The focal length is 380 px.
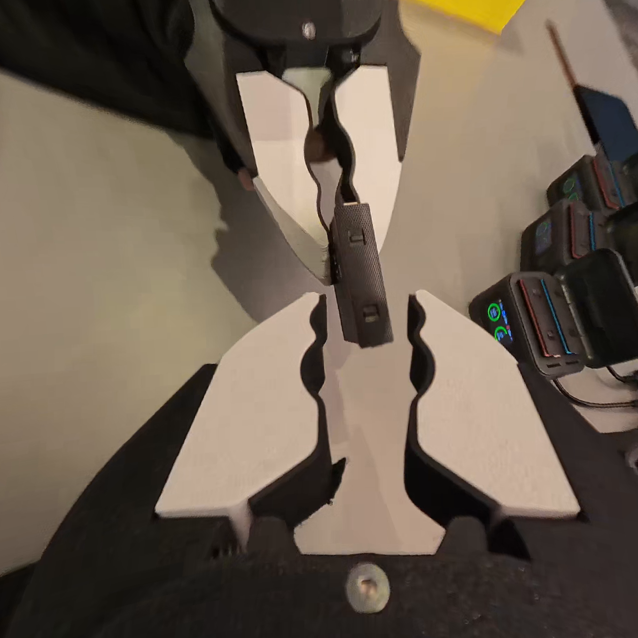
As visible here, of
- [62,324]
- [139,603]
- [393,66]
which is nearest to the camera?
[139,603]

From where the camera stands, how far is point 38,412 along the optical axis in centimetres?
20.3

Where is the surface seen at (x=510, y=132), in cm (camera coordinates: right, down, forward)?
(21.1, -20.3, 38.9)

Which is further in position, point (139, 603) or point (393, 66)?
point (393, 66)

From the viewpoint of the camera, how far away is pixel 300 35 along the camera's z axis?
0.158 m

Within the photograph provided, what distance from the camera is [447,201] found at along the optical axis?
0.326 m

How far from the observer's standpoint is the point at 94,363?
0.708 feet

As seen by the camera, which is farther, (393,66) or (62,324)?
(62,324)

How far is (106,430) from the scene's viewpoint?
0.206 metres

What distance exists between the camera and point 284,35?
157 millimetres

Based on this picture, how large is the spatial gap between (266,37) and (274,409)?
0.499 ft

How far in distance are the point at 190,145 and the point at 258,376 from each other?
24.2 centimetres

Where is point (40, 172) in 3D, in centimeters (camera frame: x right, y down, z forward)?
(-16.0, -8.6, 24.6)

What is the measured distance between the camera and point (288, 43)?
0.160m

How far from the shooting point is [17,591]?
0.167 meters

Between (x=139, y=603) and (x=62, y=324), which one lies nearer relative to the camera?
(x=139, y=603)

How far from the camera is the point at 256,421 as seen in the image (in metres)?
0.081

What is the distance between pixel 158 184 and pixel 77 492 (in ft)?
0.599

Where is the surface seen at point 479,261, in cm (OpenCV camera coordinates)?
(14.1, -5.0, 31.2)

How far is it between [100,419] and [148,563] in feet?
0.561

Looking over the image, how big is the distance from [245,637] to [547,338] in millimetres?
244

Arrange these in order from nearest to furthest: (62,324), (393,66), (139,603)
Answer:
(139,603) < (393,66) < (62,324)

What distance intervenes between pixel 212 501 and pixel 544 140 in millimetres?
491
